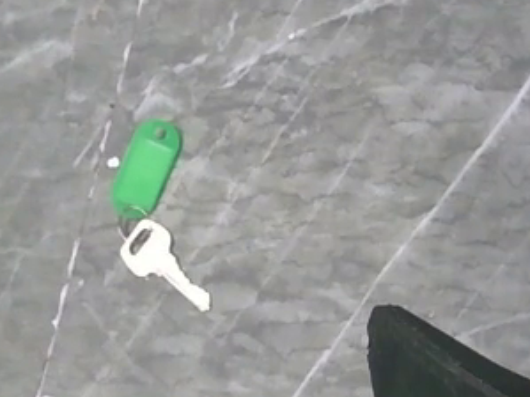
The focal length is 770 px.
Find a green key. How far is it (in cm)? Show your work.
Location: (148, 163)
Endpoints: (125, 218), (165, 121)
Size in pixels = sqrt((165 - 125)^2 + (218 - 121)^2) = 105 px
Actual size ≈ 5.0 cm
Distance = focal length * actual size / size in pixels = 770 * 5.0 / 105 = 36.7 cm
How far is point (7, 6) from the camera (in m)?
0.43
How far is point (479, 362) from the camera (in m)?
0.11
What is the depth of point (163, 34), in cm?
38.1
